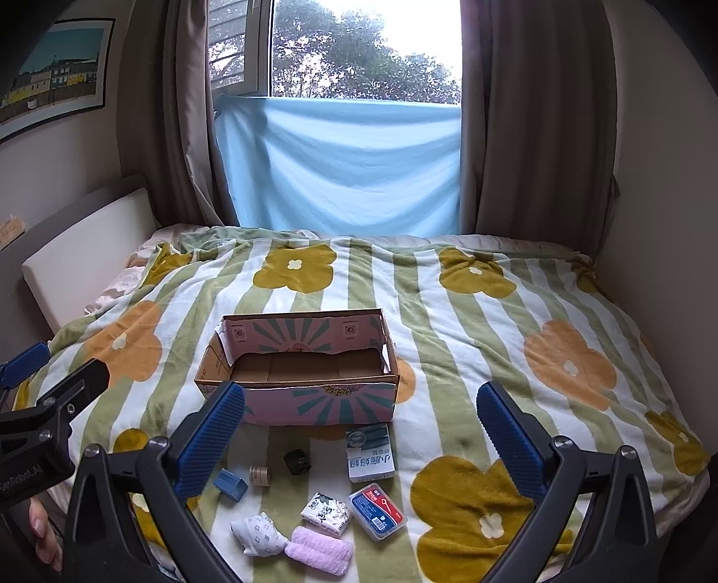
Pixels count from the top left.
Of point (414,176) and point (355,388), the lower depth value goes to point (355,388).
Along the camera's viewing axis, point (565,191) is 874mm out.
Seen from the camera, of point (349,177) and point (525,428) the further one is point (349,177).
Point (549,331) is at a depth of 581mm.
